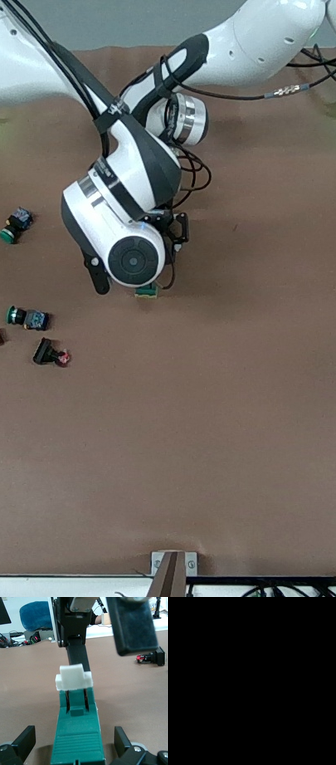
How far apart, point to point, are the load switch at (77, 737) and the spot at (105, 699)? No need to be exact. 4 in.
How far apart, point to point, are the spot at (71, 619) and the spot at (144, 648)? No need to be exact. 4 in.
How far apart, point to point, are the spot at (82, 616) and the spot at (125, 742)? No need to be exact. 6 in.
